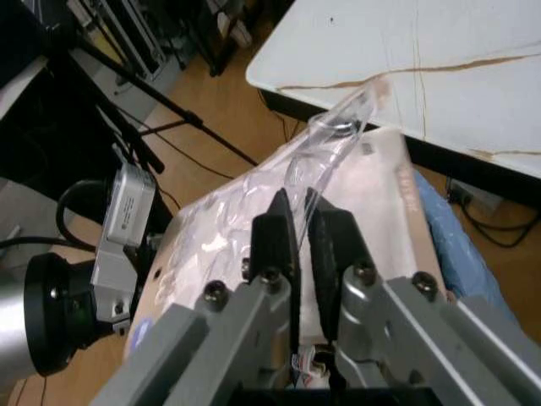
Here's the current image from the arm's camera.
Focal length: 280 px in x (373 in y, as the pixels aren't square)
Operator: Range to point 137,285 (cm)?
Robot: 20.0
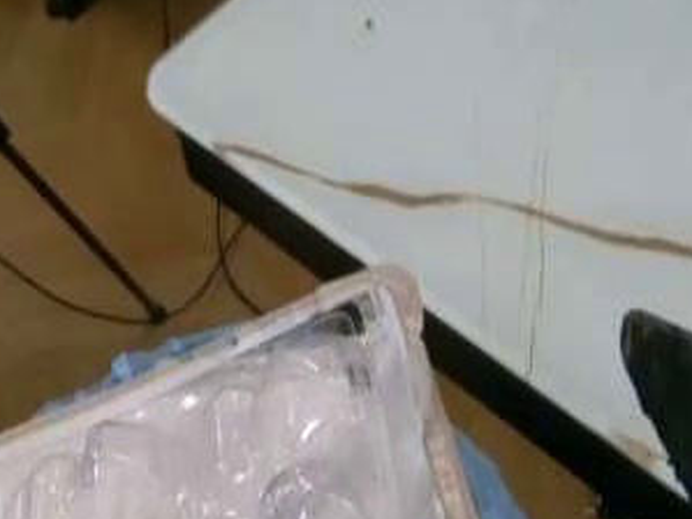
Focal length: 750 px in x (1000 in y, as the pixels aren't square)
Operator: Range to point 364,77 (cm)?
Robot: 38.1
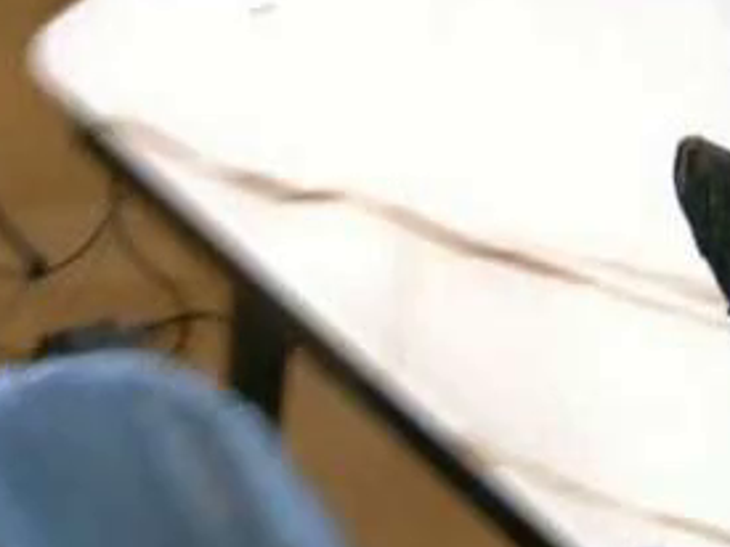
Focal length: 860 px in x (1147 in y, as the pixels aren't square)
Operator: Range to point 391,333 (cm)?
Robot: 33.6
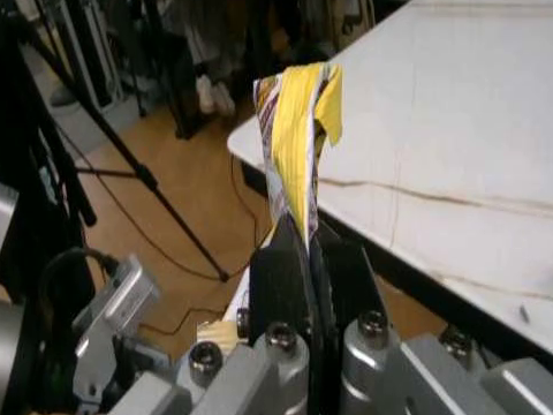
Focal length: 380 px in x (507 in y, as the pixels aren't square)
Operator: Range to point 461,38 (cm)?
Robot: 52.3
